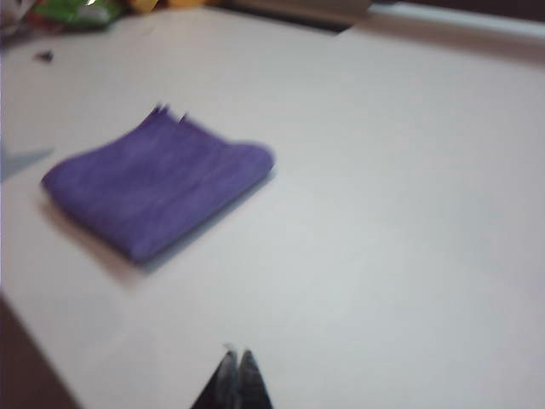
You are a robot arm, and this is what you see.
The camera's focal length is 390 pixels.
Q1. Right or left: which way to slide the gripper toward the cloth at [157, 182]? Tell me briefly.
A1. The side of the gripper that the cloth at [157, 182] is on is the left.

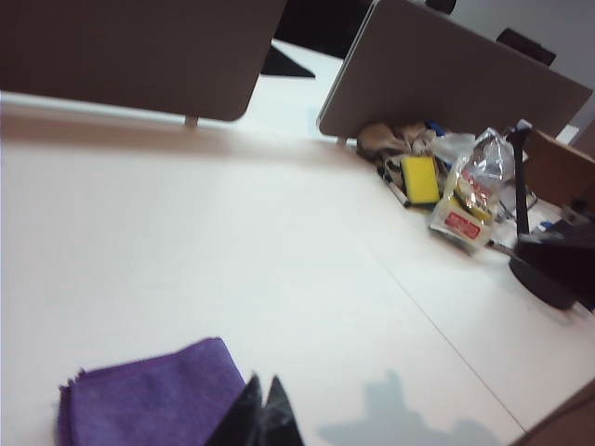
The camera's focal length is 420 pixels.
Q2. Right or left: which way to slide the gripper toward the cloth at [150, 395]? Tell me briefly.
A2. The side of the gripper that the cloth at [150, 395] is on is the left.

